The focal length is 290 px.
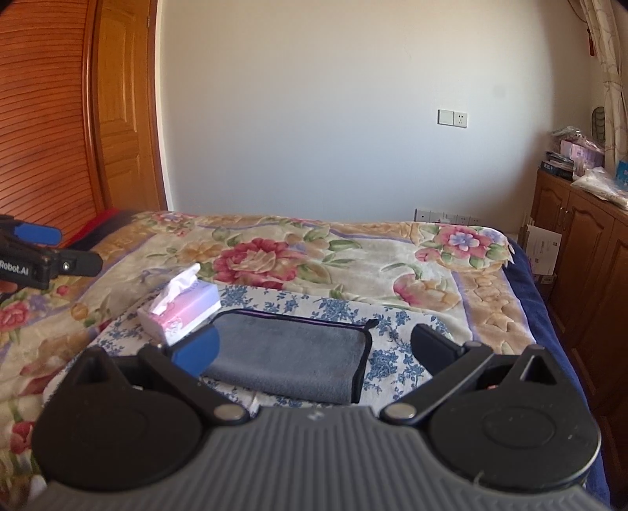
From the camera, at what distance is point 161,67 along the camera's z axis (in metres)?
1.50

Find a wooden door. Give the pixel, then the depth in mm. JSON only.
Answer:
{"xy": [118, 118], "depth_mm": 1337}

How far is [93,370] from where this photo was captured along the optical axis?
6.6 cm

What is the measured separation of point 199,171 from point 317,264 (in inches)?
57.28

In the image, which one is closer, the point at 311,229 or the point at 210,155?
the point at 311,229

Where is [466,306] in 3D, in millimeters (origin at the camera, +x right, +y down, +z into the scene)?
(335, 108, 585)

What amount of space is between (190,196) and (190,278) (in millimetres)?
1617

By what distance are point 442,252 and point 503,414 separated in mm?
828

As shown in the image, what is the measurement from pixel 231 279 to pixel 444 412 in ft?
2.32

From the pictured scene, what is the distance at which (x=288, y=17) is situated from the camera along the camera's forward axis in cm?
124.1

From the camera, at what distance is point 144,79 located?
1.44 meters

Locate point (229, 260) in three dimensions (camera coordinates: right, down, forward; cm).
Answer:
(-25.0, 0.8, 80.7)

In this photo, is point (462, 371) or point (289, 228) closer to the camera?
point (462, 371)

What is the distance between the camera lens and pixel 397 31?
1172 mm

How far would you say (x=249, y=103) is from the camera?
5.064 feet

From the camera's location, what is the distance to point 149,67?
142.7 cm

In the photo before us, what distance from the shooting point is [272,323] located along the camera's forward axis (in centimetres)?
52.0

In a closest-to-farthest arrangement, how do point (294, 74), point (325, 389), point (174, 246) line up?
1. point (325, 389)
2. point (174, 246)
3. point (294, 74)
